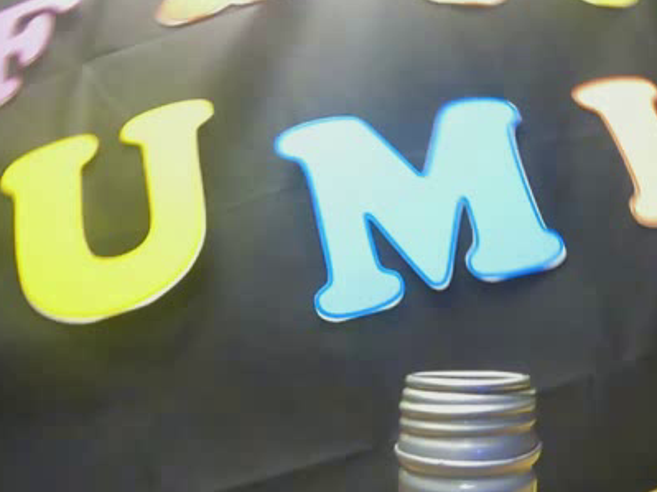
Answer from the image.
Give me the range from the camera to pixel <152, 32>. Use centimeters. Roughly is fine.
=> 76 centimeters
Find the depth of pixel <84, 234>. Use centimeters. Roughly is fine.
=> 63 centimeters
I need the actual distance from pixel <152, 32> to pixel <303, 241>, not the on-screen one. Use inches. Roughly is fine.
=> 19 inches
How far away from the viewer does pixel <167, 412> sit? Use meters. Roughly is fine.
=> 0.56 meters
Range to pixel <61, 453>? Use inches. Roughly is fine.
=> 21 inches
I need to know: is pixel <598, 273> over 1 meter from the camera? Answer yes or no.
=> No
